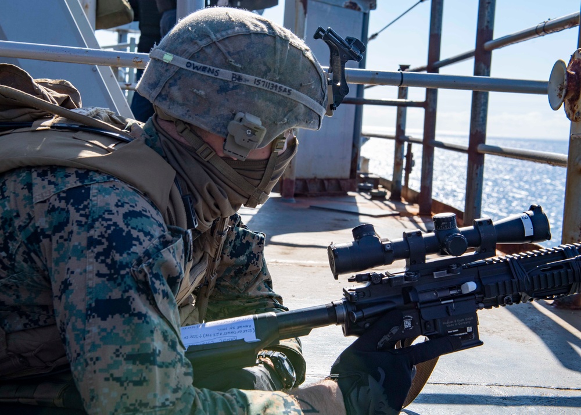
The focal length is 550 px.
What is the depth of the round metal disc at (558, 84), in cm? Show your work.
Endpoints: (557, 60), (557, 110)
Actual size ~ 24.4 cm
Size in pixels = 110 - 60 = 50 px
Distance = focal length * actual size / size in pixels = 550 * 24.4 / 50 = 268.4 cm
